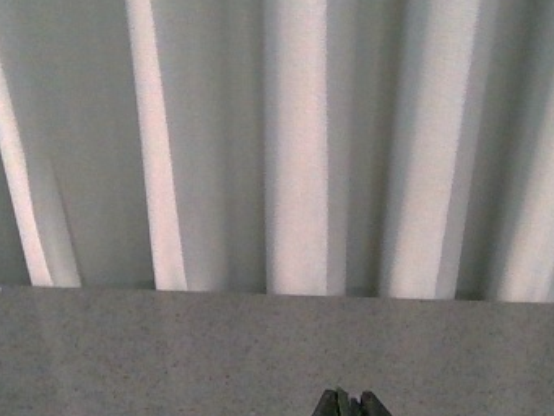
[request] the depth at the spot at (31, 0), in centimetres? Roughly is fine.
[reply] 52 centimetres, roughly.
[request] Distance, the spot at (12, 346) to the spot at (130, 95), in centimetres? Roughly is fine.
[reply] Around 24 centimetres, point to point.
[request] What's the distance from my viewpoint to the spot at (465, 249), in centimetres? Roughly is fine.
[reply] It's roughly 61 centimetres from the lens.
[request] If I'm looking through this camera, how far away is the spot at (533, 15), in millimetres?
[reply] It's 527 millimetres away.
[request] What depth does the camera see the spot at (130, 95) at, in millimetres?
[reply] I'd say 574 millimetres.
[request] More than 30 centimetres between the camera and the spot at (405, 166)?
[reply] Yes
